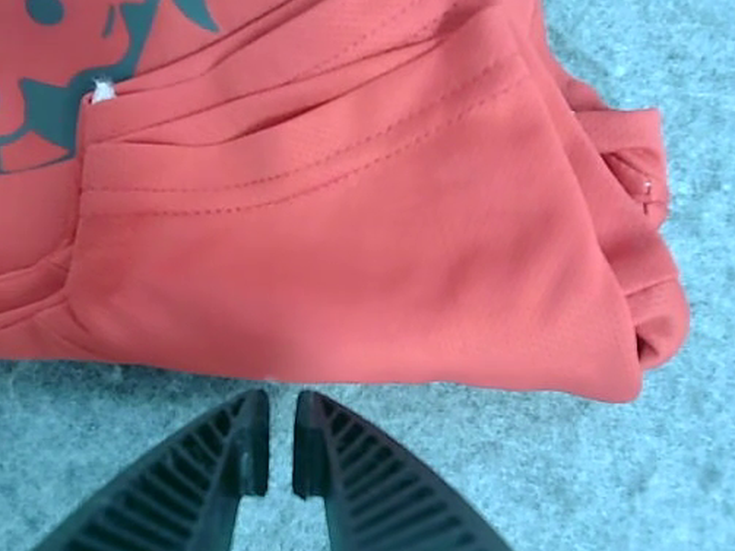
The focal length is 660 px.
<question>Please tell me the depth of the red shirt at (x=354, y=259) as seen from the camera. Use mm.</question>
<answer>142</answer>
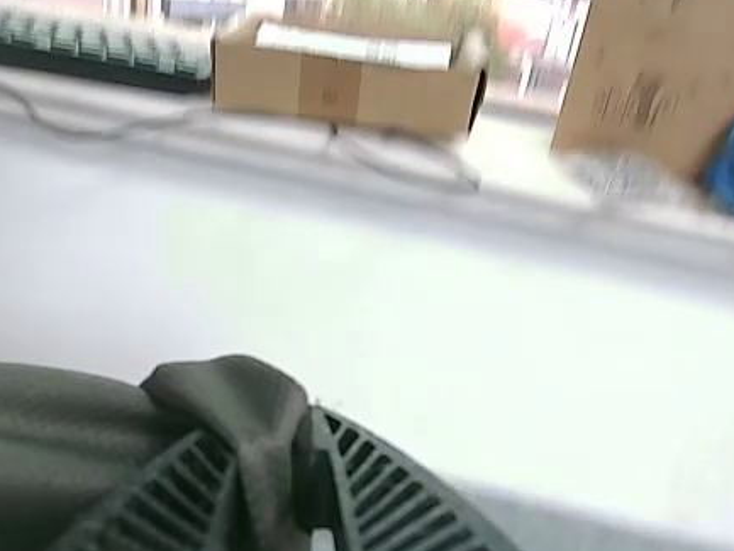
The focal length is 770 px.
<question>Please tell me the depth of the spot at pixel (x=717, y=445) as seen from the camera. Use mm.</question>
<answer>520</answer>
